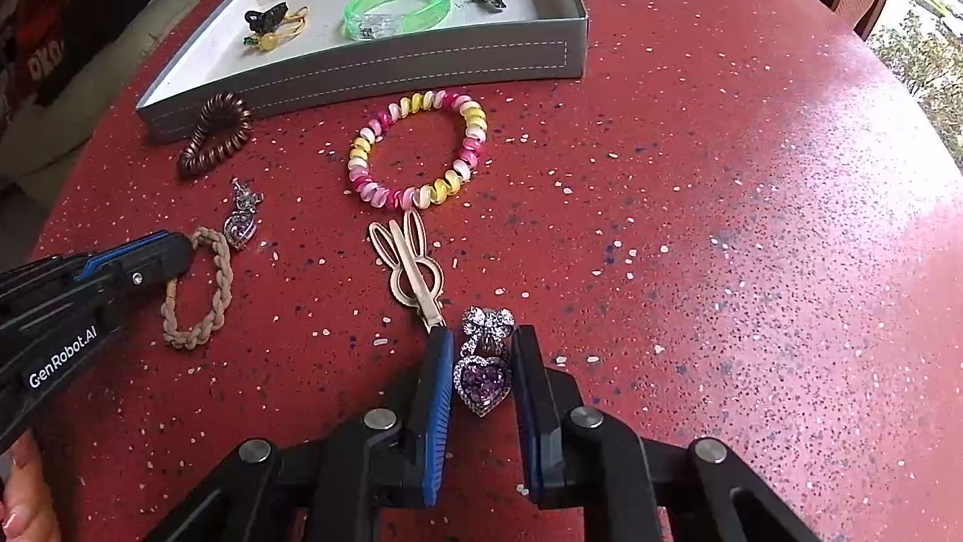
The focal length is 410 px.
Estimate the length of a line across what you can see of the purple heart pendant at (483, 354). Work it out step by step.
Physical span ≈ 3.4 cm
Edge pixels: (479, 416), (487, 308)
Apparent span = √((487 − 479)² + (416 − 308)²) = 108 px
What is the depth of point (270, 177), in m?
0.191
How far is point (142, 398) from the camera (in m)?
0.131
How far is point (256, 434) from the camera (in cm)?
12.3
